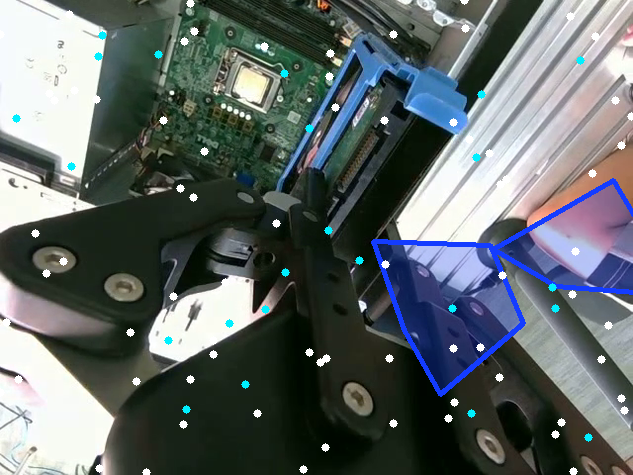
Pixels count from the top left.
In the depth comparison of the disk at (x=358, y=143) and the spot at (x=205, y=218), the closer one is the spot at (x=205, y=218).
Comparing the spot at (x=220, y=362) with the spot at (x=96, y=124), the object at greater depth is the spot at (x=96, y=124).
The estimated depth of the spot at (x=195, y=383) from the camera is six centimetres.
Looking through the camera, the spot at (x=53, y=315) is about six centimetres away.
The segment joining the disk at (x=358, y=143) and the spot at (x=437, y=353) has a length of eight centimetres.
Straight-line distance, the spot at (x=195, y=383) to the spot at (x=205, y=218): four centimetres.
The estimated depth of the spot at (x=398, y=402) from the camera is eight centimetres.
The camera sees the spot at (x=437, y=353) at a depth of nine centimetres.
